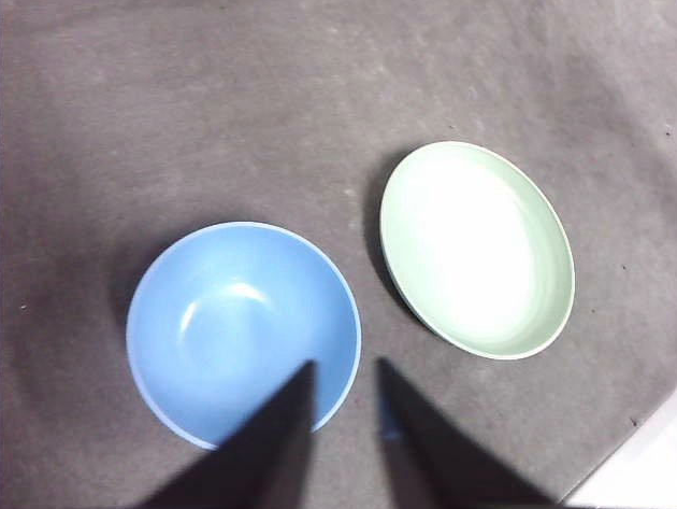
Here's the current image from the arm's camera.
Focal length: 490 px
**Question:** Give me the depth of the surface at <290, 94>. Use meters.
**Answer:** The surface at <290, 94> sits about 0.430 m away.

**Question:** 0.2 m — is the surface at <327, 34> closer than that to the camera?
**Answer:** nope

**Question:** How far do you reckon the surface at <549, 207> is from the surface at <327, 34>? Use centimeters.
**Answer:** 27.1 cm or so.

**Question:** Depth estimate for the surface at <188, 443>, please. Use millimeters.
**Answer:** 306 mm or so.

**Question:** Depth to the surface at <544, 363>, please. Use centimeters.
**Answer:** It's about 43.3 cm away.

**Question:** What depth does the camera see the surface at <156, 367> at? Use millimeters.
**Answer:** The surface at <156, 367> sits about 286 mm away.

